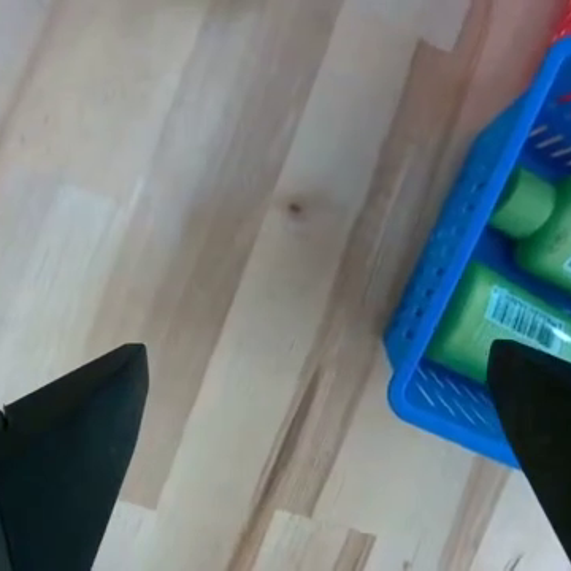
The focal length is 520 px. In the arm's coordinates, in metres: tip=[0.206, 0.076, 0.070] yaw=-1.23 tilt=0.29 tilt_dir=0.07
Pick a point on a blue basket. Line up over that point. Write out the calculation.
Blue basket: at (473, 302)
Going straight down, the gripper lands at: (291, 315)
Gap right in the picture ≈ 0.058 m
Gap up in the picture ≈ 0.007 m
Picture right, in the arm's axes = (cos(yaw), sin(yaw)) = (cos(-1.23), sin(-1.23)) = (0.334, -0.942)
Picture up, in the arm's axes = (-sin(yaw), cos(yaw)) = (0.942, 0.334)
Move = gap right × picture right + gap up × picture up = 0.058 × (0.334, -0.942) + 0.007 × (0.942, 0.334) = (0.026, -0.052) m
Goal = tip + move = (0.206, 0.076) + (0.026, -0.052) = (0.232, 0.024) m
Distance to move = √(0.026² + (-0.052)²) = 0.058 m
Lined up before moving (within 0.02 m)? 0.058 ≥ 0.02, so no
